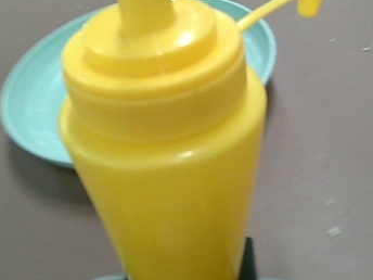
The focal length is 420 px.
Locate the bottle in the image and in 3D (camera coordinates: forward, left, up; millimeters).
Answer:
[164,162], at (68, 3, -3)

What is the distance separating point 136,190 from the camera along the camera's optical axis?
7.2 cm

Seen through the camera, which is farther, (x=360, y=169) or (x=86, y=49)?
(x=360, y=169)

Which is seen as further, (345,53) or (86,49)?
(345,53)

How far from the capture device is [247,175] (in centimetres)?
7.9

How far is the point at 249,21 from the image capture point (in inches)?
8.10

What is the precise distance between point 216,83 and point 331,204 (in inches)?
7.14

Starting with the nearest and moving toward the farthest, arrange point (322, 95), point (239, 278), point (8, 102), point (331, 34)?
1. point (239, 278)
2. point (322, 95)
3. point (8, 102)
4. point (331, 34)

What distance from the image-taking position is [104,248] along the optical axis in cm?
23.8

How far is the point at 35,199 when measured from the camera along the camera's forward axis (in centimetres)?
27.3

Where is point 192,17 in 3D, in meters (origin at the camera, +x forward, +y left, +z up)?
(0.068, -0.001, 0.020)

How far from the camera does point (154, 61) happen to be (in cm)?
6.3

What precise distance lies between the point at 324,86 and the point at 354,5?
117 mm

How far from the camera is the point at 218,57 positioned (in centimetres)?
6.5

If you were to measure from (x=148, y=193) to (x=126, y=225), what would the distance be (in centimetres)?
1.2

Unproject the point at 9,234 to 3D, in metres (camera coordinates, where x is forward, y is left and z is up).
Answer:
(0.258, 0.102, -0.054)

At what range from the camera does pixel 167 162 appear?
68 millimetres

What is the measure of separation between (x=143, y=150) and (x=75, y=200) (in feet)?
0.68
